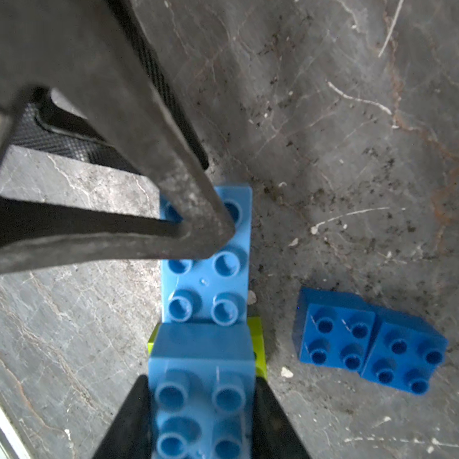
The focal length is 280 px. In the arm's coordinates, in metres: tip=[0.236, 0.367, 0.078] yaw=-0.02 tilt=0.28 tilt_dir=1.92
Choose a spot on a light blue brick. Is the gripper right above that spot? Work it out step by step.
Light blue brick: pixel (200, 407)
Spot straight below the gripper: (208, 389)
Offset right in the picture ≈ -0.001 m
Offset up in the picture ≈ 0.004 m
Picture right, in the arm's axes = (cos(yaw), sin(yaw)) = (cos(-0.02), sin(-0.02)) = (1.000, -0.020)
Picture up, in the arm's axes = (-sin(yaw), cos(yaw)) = (0.020, 1.000)
Move = offset right × picture right + offset up × picture up = -0.001 × (1.000, -0.020) + 0.004 × (0.020, 1.000) = (-0.001, 0.004) m
New position = tip + move = (0.236, 0.367) + (-0.001, 0.004) = (0.235, 0.371) m
Distance to move = √((-0.001)² + 0.004²) = 0.004 m
Lined up (within 0.02 m)? 0.004 < 0.02, so yes
